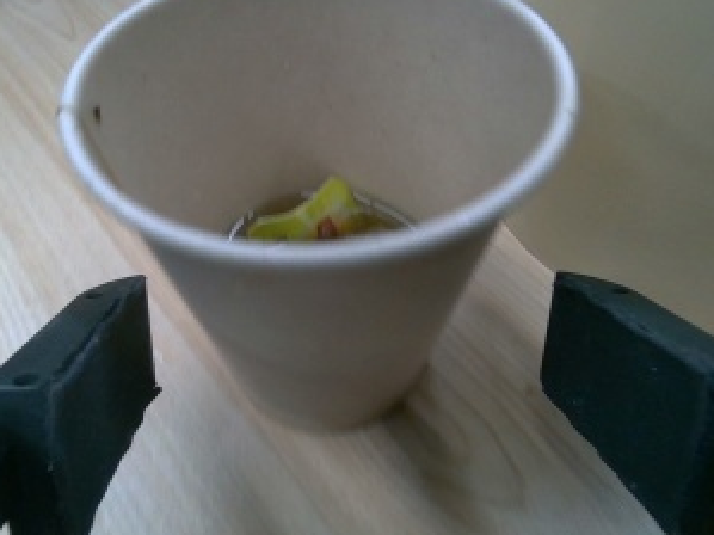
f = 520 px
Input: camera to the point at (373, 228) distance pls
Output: 5.4 inches
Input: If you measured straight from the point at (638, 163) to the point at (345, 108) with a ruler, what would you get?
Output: 2.6 inches
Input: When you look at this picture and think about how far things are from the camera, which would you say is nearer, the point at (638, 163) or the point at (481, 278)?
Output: the point at (638, 163)
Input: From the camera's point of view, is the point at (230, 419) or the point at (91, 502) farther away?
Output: the point at (230, 419)
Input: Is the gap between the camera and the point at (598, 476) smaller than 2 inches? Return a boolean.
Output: false
